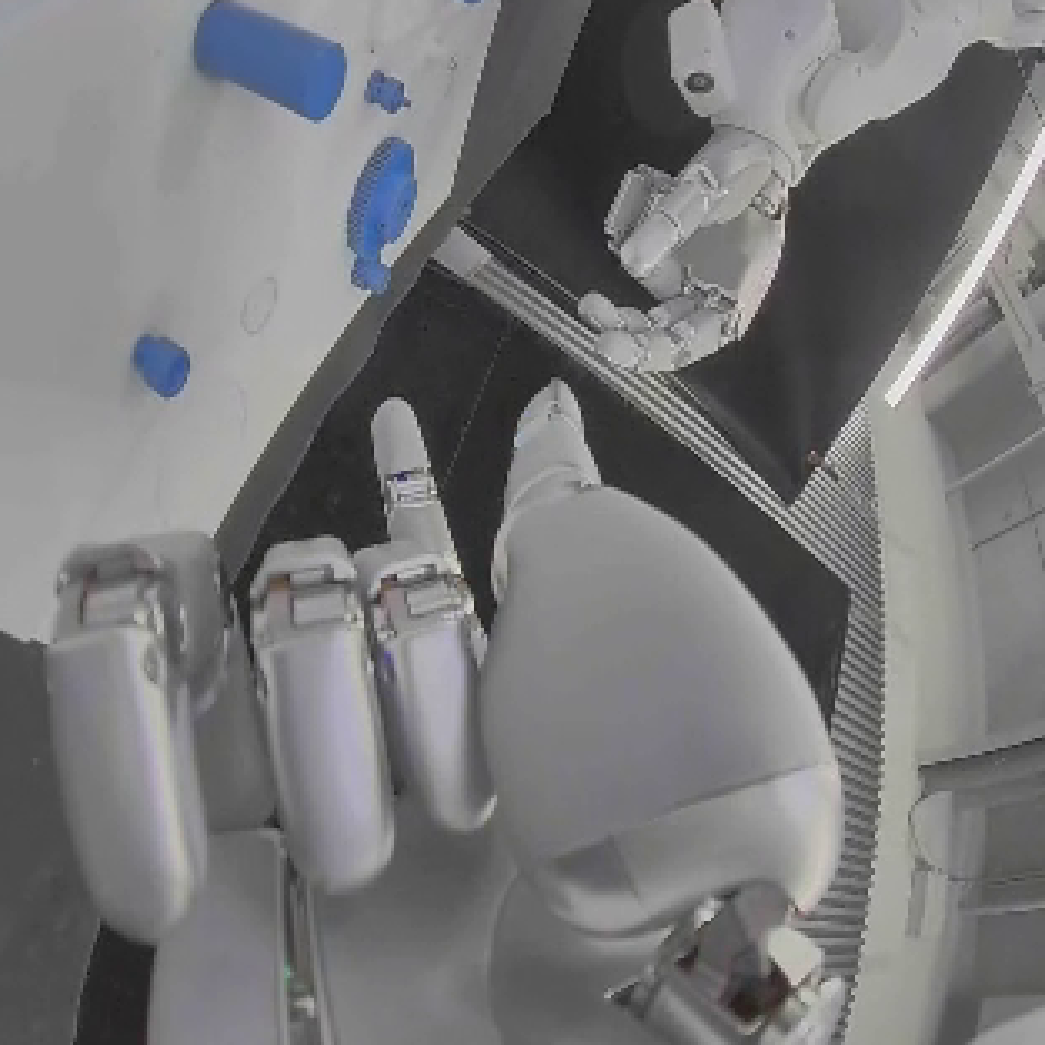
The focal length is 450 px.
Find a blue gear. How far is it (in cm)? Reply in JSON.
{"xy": [385, 191], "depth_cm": 22.4}
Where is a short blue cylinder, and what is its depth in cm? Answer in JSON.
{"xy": [275, 58], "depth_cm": 7.5}
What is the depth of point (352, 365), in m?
0.353
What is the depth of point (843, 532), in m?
1.394
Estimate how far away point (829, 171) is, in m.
0.736
